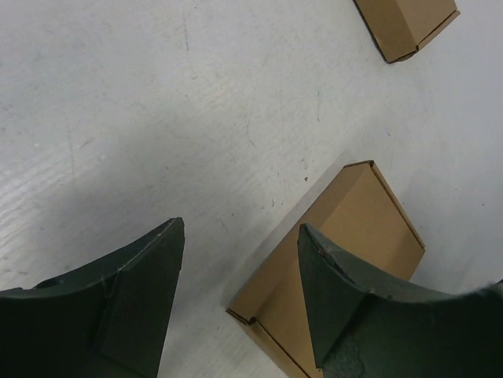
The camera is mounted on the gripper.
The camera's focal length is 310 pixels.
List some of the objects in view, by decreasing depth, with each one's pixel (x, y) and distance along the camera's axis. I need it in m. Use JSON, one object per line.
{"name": "brown cardboard box", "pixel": [400, 29], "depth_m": 0.230}
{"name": "brown cardboard box", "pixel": [357, 210], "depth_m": 0.194}

